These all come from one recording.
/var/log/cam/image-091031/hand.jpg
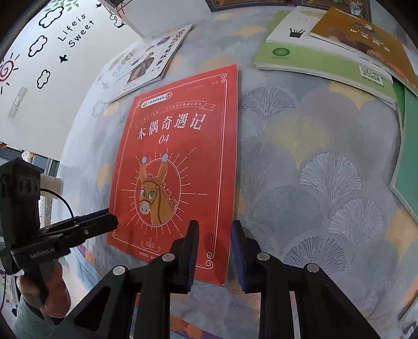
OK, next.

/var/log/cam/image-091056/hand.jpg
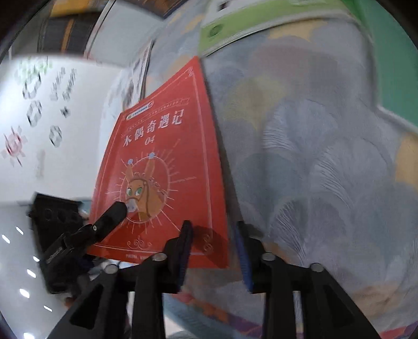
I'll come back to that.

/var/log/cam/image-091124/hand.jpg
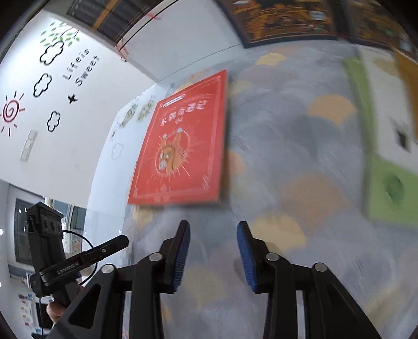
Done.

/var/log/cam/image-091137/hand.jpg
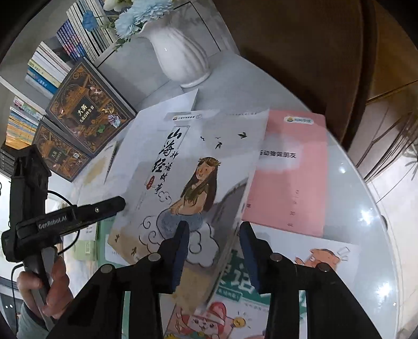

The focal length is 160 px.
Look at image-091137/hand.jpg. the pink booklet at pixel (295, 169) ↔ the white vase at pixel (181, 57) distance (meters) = 0.262
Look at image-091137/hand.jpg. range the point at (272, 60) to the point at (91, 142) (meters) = 0.469
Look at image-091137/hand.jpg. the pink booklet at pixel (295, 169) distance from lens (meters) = 0.156
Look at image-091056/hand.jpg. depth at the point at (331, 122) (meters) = 0.079
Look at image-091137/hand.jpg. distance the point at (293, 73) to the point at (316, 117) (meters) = 0.064
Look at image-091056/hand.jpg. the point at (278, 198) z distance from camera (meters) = 0.104
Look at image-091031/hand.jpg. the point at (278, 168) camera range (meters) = 0.121
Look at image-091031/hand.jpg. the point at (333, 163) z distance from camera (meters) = 0.102
